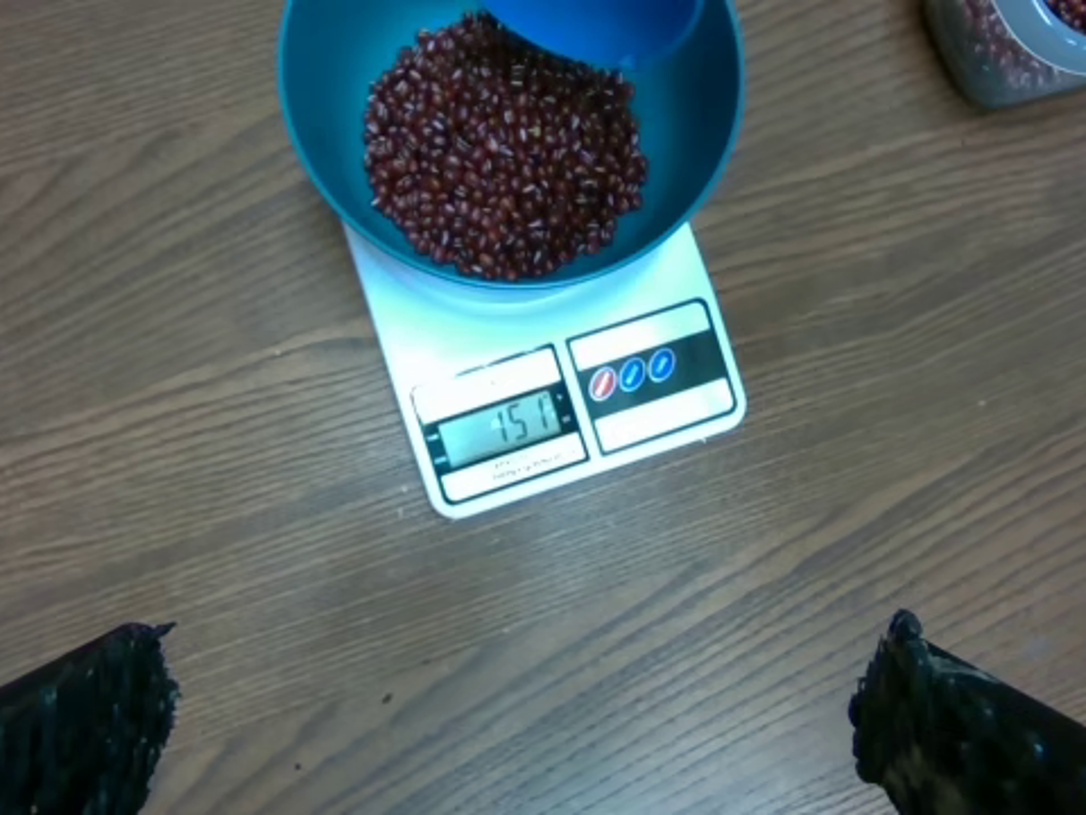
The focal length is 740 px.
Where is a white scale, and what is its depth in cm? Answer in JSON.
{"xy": [564, 381], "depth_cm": 33.6}
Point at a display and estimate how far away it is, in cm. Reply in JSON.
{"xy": [514, 422], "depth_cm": 33.4}
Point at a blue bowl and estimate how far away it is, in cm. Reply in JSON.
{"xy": [342, 35], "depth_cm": 29.1}
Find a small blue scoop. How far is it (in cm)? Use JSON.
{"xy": [605, 32], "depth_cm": 28.4}
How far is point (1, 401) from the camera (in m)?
0.34
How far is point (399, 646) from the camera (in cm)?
33.7
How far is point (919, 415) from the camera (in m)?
0.36
